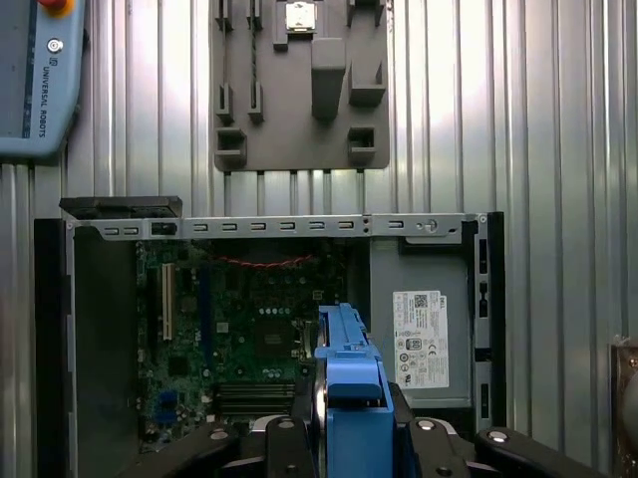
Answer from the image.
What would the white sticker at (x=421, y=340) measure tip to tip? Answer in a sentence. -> At full length, the white sticker at (x=421, y=340) measures close to 3.0 in.
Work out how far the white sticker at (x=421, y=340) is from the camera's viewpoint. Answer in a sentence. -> The white sticker at (x=421, y=340) is at a depth of 12.2 in.
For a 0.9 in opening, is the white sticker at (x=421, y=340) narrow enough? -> No.
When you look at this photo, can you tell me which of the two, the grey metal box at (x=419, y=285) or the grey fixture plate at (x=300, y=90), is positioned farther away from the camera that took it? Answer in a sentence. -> Seen from the camera, of the grey metal box at (x=419, y=285) and the grey fixture plate at (x=300, y=90) the further one is the grey fixture plate.
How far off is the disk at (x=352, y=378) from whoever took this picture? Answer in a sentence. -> The distance between the camera and the disk at (x=352, y=378) comes out to 4.9 in.
